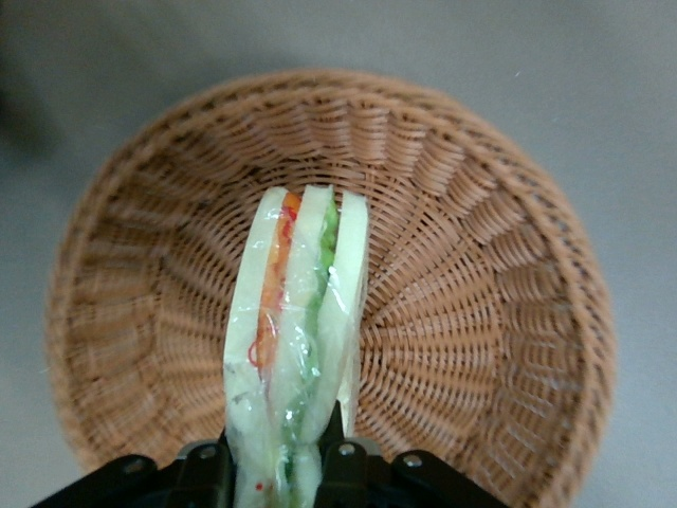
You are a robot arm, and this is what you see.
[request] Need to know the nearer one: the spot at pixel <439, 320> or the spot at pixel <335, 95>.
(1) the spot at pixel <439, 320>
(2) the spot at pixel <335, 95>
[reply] 2
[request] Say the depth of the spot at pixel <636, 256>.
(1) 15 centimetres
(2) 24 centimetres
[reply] 2
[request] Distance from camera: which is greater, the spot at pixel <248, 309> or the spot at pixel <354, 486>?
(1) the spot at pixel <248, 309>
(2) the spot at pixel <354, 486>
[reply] 1
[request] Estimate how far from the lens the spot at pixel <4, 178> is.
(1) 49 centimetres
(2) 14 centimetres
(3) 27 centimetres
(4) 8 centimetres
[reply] 3
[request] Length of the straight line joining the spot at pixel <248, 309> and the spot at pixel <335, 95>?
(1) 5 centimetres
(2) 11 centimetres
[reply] 2
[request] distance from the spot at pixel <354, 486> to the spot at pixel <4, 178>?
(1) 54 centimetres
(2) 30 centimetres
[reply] 2
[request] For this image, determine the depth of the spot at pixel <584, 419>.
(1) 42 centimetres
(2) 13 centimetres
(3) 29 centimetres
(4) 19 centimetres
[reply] 4
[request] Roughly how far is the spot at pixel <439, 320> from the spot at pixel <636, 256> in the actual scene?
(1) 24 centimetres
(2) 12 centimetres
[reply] 2
